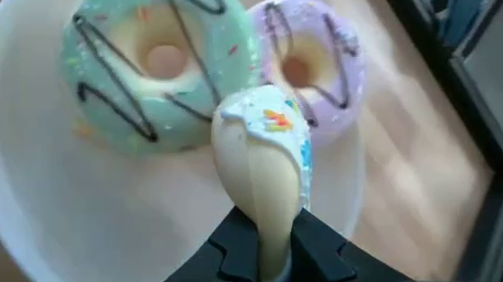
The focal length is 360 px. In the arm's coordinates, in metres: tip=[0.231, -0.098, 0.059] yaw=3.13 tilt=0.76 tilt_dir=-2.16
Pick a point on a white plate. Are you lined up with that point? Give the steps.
White plate: pixel (22, 214)
Where the gripper would land if lowered straight down: (187, 221)
Offset right in the picture ~ -0.069 m
Offset up in the picture ~ -0.001 m
Picture right, in the arm's axes = (cos(yaw), sin(yaw)) = (cos(3.13), sin(3.13)) = (-1.000, 0.012)
Picture up, in the arm's axes = (-sin(yaw), cos(yaw)) = (-0.012, -1.000)
Move = offset right * picture right + offset up * picture up = -0.069 * (-1.000, 0.012) + (-0.001) * (-0.012, -1.000) = (0.069, 0.000) m
Target = tip + move = (0.231, -0.098) + (0.069, 0.000) = (0.300, -0.098) m
Length of the move = sqrt(0.069**2 + 0.000**2) = 0.069 m
Lined up (within 0.02 m)? 0.069 >= 0.02, so no
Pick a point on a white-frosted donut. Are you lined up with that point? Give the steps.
White-frosted donut: pixel (260, 154)
Where the gripper would land if lowered straight down: (187, 221)
Offset right in the picture ~ -0.016 m (measured parallel to the ground, though from here the point appears right of the landing spot)
Offset up in the picture ~ 0.011 m
Picture right, in the arm's axes = (cos(yaw), sin(yaw)) = (cos(3.13), sin(3.13)) = (-1.000, 0.012)
Picture up, in the arm's axes = (-sin(yaw), cos(yaw)) = (-0.012, -1.000)
Move = offset right * picture right + offset up * picture up = -0.016 * (-1.000, 0.012) + 0.011 * (-0.012, -1.000) = (0.016, -0.011) m
Target = tip + move = (0.231, -0.098) + (0.016, -0.011) = (0.247, -0.109) m
Length of the move = sqrt(0.016**2 + (-0.011)**2) = 0.019 m
Lined up (within 0.02 m)? 0.019 < 0.02, so yes
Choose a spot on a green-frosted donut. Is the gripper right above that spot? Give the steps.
Green-frosted donut: pixel (153, 61)
Where the gripper would land if lowered straight down: (187, 221)
Offset right in the picture ~ -0.030 m
Offset up in the picture ~ 0.062 m
Picture right, in the arm's axes = (cos(yaw), sin(yaw)) = (cos(3.13), sin(3.13)) = (-1.000, 0.012)
Picture up, in the arm's axes = (-sin(yaw), cos(yaw)) = (-0.012, -1.000)
Move = offset right * picture right + offset up * picture up = -0.030 * (-1.000, 0.012) + 0.062 * (-0.012, -1.000) = (0.029, -0.062) m
Target = tip + move = (0.231, -0.098) + (0.029, -0.062) = (0.260, -0.160) m
Length of the move = sqrt(0.029**2 + (-0.062)**2) = 0.068 m
Lined up (within 0.02 m)? 0.068 >= 0.02, so no
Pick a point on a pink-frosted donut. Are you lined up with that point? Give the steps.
Pink-frosted donut: pixel (312, 61)
Where the gripper would land if lowered straight down: (187, 221)
Offset right in the picture ~ 0.056 m
Offset up in the picture ~ 0.085 m
Picture right, in the arm's axes = (cos(yaw), sin(yaw)) = (cos(3.13), sin(3.13)) = (-1.000, 0.012)
Picture up, in the arm's axes = (-sin(yaw), cos(yaw)) = (-0.012, -1.000)
Move = offset right * picture right + offset up * picture up = 0.056 * (-1.000, 0.012) + 0.085 * (-0.012, -1.000) = (-0.057, -0.084) m
Target = tip + move = (0.231, -0.098) + (-0.057, -0.084) = (0.174, -0.182) m
Length of the move = sqrt((-0.057)**2 + (-0.084)**2) = 0.102 m
Lined up (within 0.02 m)? 0.102 >= 0.02, so no
